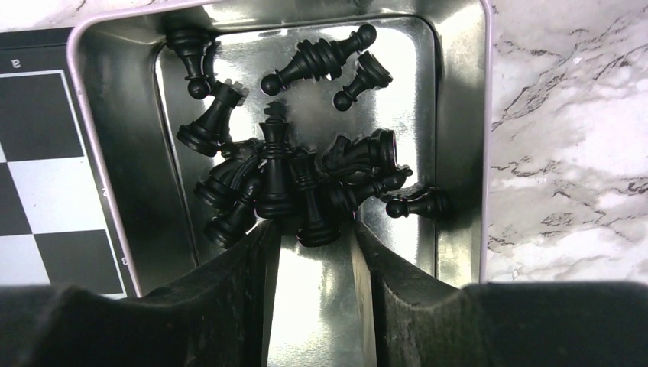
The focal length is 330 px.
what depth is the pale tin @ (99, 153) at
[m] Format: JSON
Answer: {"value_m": 0.10}
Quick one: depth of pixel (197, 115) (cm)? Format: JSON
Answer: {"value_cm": 14}
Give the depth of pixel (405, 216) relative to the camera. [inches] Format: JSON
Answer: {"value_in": 6}
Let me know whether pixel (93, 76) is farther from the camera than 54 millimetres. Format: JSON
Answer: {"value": true}
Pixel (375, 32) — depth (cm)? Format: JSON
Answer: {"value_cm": 13}
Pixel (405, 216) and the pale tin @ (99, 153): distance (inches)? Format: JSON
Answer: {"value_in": 4}
